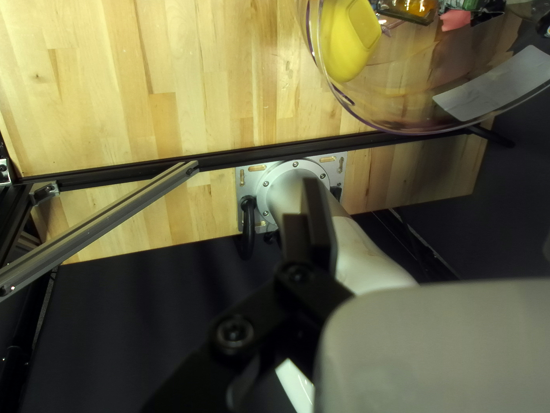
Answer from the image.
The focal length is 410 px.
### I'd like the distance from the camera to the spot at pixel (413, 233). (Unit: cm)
95.3 centimetres.

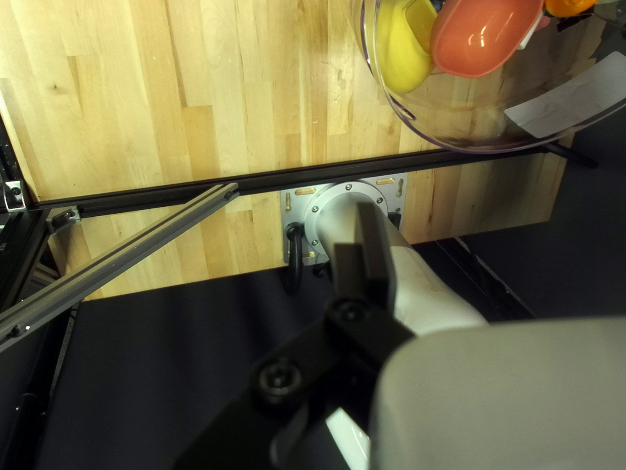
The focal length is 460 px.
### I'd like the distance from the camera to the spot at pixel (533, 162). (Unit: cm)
71.5 centimetres.

